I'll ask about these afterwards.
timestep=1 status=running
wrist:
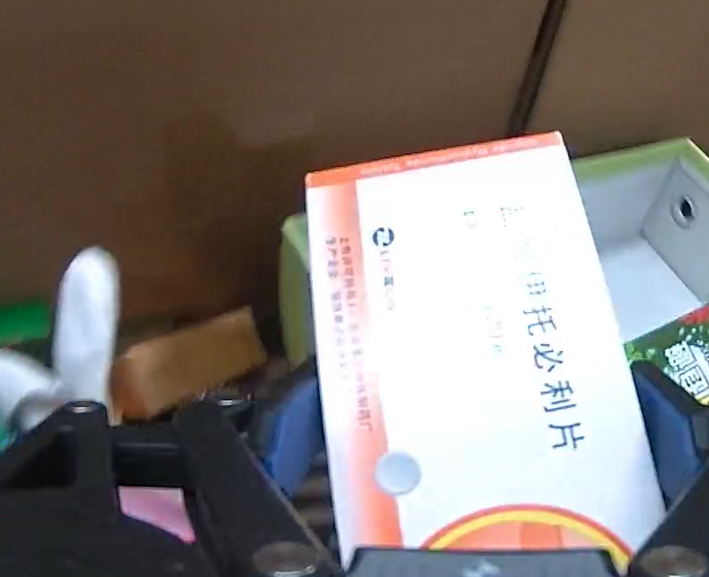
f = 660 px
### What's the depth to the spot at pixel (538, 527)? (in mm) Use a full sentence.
From the viewpoint of this photo, the spot at pixel (538, 527) is 114 millimetres away.

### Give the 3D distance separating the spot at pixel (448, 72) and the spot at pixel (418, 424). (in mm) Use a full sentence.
The vector from the spot at pixel (448, 72) to the spot at pixel (418, 424) has a length of 186 millimetres.

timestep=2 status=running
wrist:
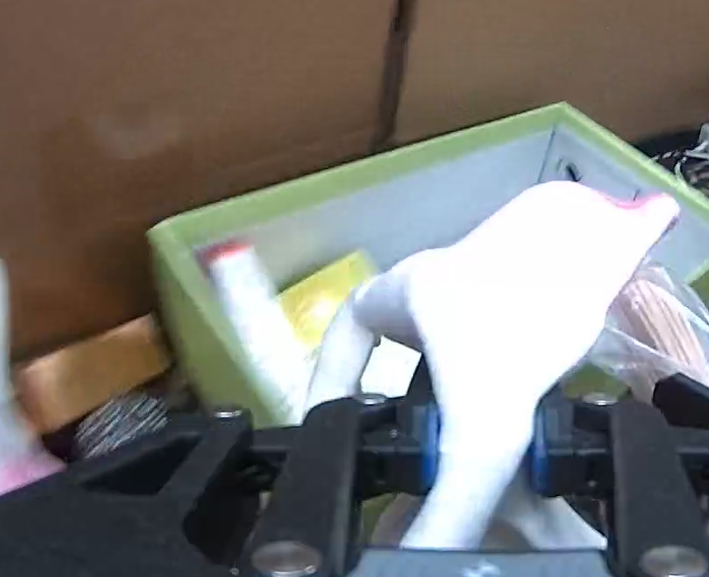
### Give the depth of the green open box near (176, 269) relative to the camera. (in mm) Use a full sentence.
Seen from the camera, the green open box near (176, 269) lies at a depth of 288 millimetres.

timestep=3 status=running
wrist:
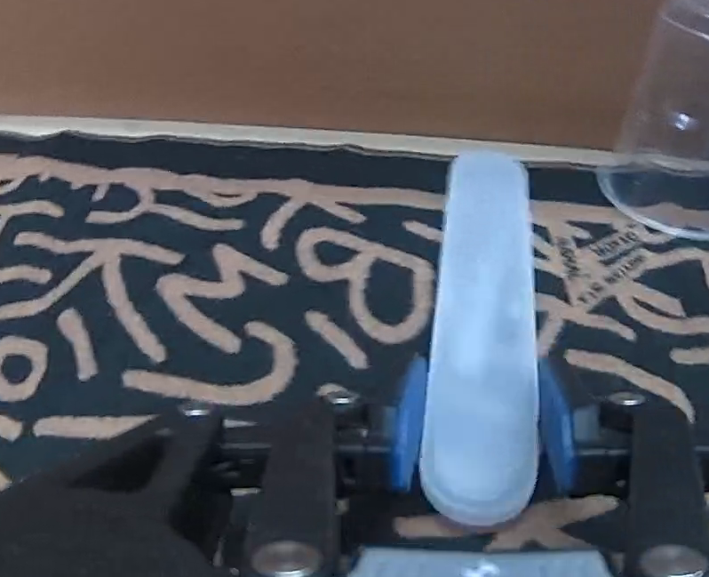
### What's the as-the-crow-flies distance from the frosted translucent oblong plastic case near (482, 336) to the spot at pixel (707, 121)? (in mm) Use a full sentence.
Taking depth into account, the frosted translucent oblong plastic case near (482, 336) and the spot at pixel (707, 121) are 131 millimetres apart.

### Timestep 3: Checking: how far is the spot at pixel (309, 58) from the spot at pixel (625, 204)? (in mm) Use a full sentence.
Taking depth into account, the spot at pixel (309, 58) and the spot at pixel (625, 204) are 135 millimetres apart.

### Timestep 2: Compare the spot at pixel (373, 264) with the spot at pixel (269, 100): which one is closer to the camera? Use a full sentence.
Between the spot at pixel (373, 264) and the spot at pixel (269, 100), the lens is nearest to the spot at pixel (269, 100).

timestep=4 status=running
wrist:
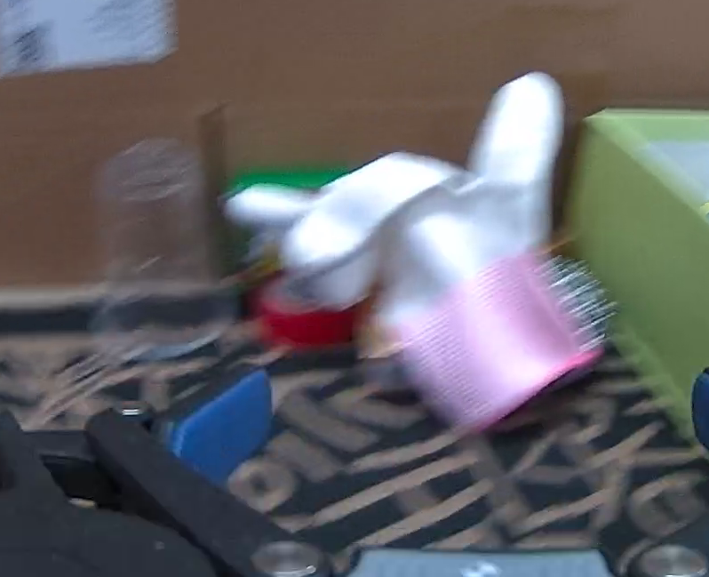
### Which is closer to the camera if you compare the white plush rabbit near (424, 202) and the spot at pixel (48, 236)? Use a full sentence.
Weighing the white plush rabbit near (424, 202) against the spot at pixel (48, 236) for camera distance, the nearer is the white plush rabbit near (424, 202).

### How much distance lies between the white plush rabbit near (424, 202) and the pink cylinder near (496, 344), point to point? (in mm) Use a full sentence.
Going straight from the white plush rabbit near (424, 202) to the pink cylinder near (496, 344) covers 62 millimetres.

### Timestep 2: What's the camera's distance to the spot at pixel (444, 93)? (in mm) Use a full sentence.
The scene depth at the spot at pixel (444, 93) is 397 millimetres.

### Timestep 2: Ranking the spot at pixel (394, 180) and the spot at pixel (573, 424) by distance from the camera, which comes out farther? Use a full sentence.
Of the spot at pixel (394, 180) and the spot at pixel (573, 424), the one with the larger depth is the spot at pixel (394, 180).

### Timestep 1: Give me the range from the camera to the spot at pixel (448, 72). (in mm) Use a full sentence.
Along the camera's viewing axis, the spot at pixel (448, 72) is 270 millimetres out.

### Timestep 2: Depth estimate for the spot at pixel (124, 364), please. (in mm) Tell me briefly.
The spot at pixel (124, 364) sits 335 millimetres from the camera.

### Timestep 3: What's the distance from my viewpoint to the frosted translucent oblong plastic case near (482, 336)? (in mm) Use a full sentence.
The distance between the camera and the frosted translucent oblong plastic case near (482, 336) comes out to 146 millimetres.

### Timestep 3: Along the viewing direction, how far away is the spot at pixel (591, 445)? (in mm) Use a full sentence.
From the lens, the spot at pixel (591, 445) is about 99 millimetres away.

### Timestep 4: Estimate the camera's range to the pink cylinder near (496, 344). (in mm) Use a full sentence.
The photo places the pink cylinder near (496, 344) at a depth of 251 millimetres.

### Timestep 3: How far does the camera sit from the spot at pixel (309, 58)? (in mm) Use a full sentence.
From where the picture was taken, the spot at pixel (309, 58) is about 251 millimetres away.

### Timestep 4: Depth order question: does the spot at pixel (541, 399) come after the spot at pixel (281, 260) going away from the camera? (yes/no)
no

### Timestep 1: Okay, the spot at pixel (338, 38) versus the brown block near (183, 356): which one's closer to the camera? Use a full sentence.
Between the spot at pixel (338, 38) and the brown block near (183, 356), the lens is nearest to the spot at pixel (338, 38).

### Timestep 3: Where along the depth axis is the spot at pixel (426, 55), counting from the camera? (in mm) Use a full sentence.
The spot at pixel (426, 55) is at a depth of 244 millimetres.

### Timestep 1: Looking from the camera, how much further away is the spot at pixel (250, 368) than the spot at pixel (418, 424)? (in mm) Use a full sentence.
Relative to the camera, the spot at pixel (250, 368) is deeper than the spot at pixel (418, 424) by 180 millimetres.

